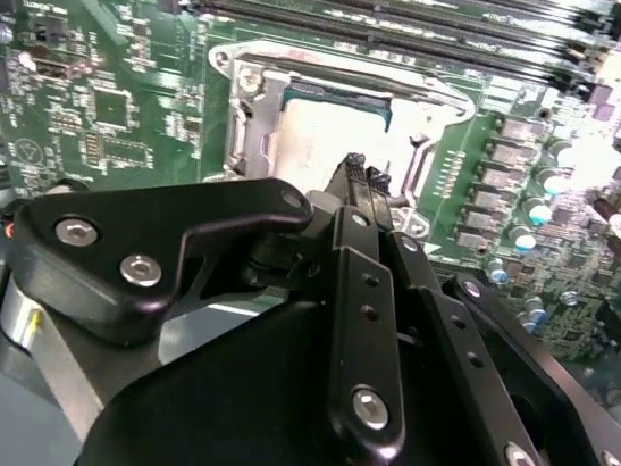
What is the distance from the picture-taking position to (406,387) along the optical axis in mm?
81

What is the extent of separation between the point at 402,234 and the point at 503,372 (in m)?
0.04

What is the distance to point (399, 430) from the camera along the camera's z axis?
0.06 m

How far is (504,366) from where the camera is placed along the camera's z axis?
10.1 centimetres

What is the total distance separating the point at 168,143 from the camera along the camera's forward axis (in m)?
0.19

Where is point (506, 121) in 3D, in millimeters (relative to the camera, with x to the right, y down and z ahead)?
(74, -42, 166)

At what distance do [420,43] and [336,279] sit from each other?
0.359 ft

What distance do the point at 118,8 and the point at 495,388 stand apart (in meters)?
0.17

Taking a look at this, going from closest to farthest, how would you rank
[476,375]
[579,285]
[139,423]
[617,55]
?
1. [139,423]
2. [476,375]
3. [617,55]
4. [579,285]

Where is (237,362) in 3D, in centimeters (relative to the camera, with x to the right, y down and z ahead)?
(-1.1, 2.0, 7.1)

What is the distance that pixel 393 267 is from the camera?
11.4 centimetres

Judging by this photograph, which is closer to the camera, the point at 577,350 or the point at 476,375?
the point at 476,375

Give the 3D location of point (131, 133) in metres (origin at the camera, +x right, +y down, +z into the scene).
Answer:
(-0.076, -0.042, 0.192)

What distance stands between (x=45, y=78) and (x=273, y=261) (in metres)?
0.14

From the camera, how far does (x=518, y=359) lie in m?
0.10

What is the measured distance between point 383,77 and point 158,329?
5.07 inches

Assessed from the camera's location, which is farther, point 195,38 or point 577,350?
point 577,350

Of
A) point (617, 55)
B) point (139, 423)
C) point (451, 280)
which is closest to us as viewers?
point (139, 423)

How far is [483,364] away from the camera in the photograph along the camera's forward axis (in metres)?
0.08

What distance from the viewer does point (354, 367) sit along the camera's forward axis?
0.07 metres

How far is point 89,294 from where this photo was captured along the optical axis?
68mm

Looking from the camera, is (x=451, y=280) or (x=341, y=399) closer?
(x=341, y=399)

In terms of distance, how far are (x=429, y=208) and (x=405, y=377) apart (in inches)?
4.91
